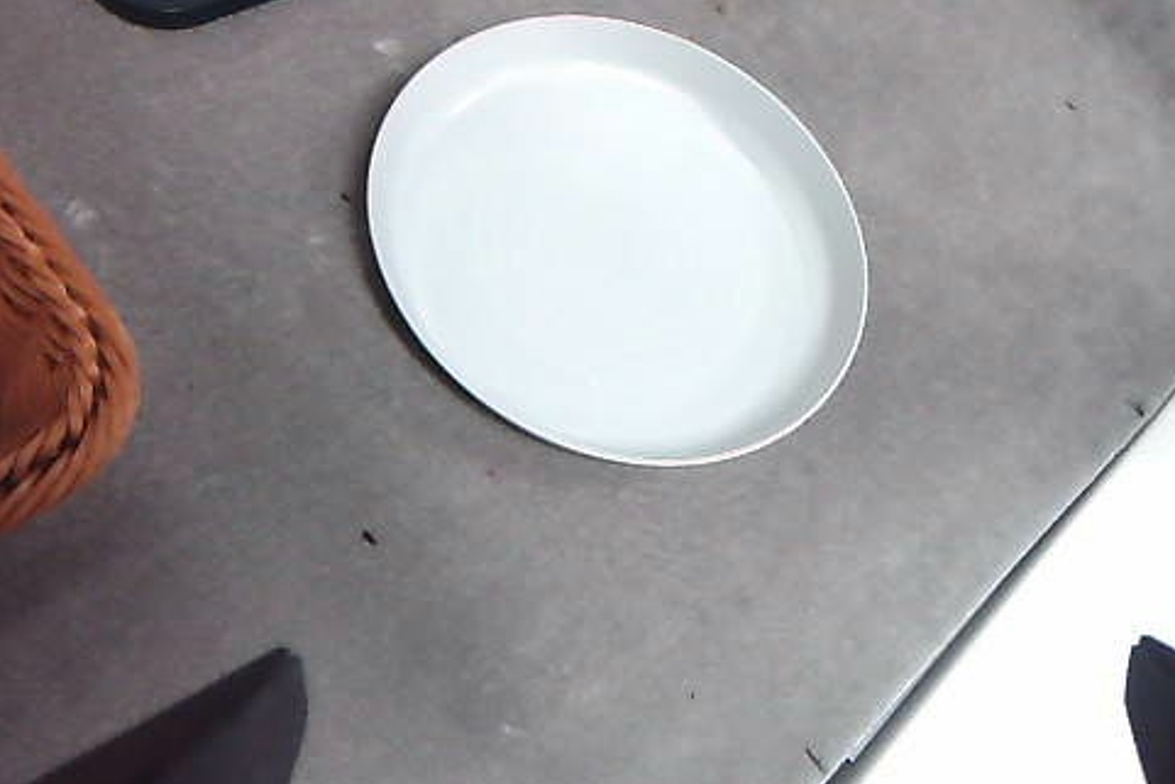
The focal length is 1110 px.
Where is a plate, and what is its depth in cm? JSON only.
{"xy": [616, 235], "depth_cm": 41.6}
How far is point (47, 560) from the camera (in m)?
0.31
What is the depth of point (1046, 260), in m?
0.50
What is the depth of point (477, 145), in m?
0.41
